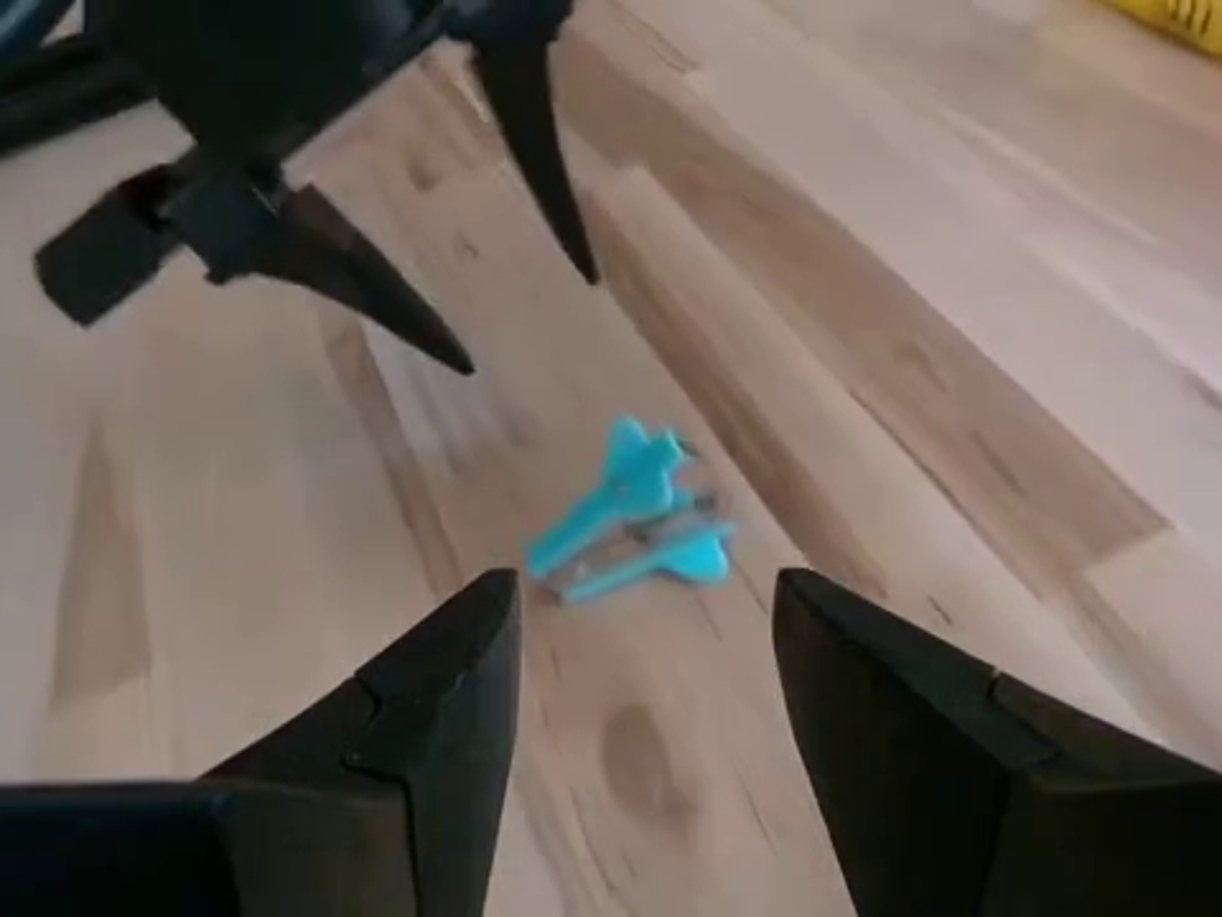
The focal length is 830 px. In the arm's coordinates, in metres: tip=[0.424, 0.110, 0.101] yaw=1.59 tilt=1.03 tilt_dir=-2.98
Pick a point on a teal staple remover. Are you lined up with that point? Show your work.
Teal staple remover: pixel (635, 536)
Where the gripper would land if lowered straight down: (735, 808)
Error right in the picture ≈ -0.021 m
Error up in the picture ≈ 0.073 m
Picture right, in the arm's axes = (cos(yaw), sin(yaw)) = (cos(1.59), sin(1.59)) = (-0.019, 1.000)
Picture up, in the arm's axes = (-sin(yaw), cos(yaw)) = (-1.000, -0.019)
Move = error right · picture right + error up · picture up = -0.021 · (-0.019, 1.000) + 0.073 · (-1.000, -0.019) = (-0.073, -0.022) m
Goal = tip + move = (0.424, 0.110) + (-0.073, -0.022) = (0.351, 0.088) m
Length of the move = √((-0.073)² + (-0.022)²) = 0.076 m
Lined up (within 0.02 m)? 0.076 ≥ 0.02, so no
